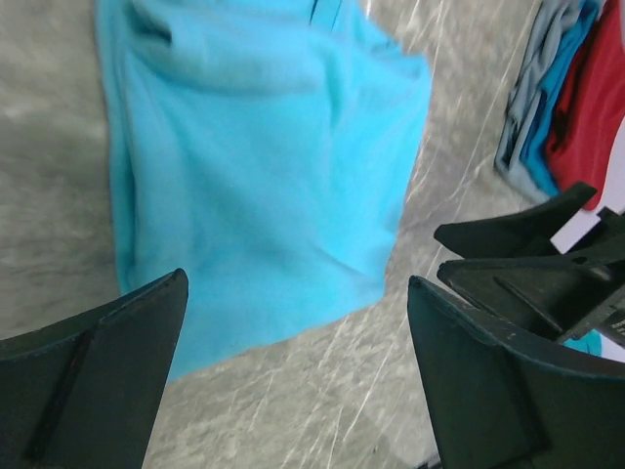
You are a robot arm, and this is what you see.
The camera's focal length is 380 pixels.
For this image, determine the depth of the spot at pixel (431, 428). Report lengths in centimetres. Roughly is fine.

Looks like 57 cm.

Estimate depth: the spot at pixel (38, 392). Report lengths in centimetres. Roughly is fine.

It's about 7 cm away.

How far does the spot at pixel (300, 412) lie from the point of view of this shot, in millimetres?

It's about 338 mm away.

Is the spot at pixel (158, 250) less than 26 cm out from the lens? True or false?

true

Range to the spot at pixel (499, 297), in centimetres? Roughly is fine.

Maybe 24 cm.

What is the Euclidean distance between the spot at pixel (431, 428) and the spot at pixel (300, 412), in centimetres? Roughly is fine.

The distance is about 33 cm.

